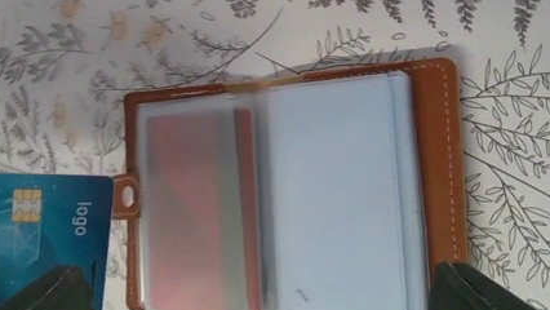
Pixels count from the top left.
the blue card at (17, 229) left/right from fingers (cm; use signs: + is right)	-8
the blue card at (17, 229) depth (from camera) (cm)	17
the holder at (446, 156) sideways correction (cm; count right as positive)	+6
the holder at (446, 156) axial distance ahead of gripper (cm)	9
